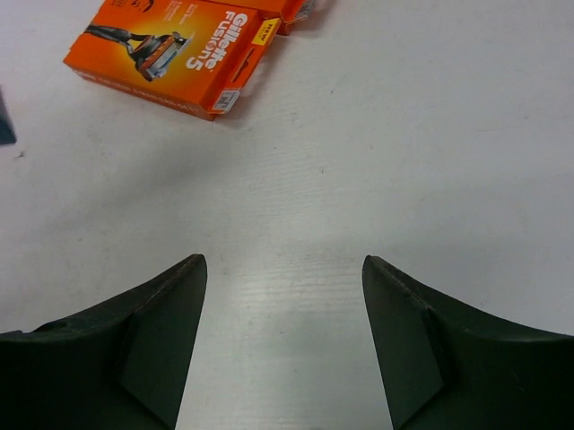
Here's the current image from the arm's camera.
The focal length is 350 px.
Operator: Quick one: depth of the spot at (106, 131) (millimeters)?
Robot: 326 millimeters
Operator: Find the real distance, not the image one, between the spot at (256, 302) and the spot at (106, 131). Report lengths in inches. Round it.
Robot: 9 inches
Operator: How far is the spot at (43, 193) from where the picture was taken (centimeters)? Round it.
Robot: 32 centimeters
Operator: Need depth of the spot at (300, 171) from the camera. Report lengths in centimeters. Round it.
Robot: 26 centimeters
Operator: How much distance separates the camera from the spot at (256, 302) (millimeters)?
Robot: 237 millimeters
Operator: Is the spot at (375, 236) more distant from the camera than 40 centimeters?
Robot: no
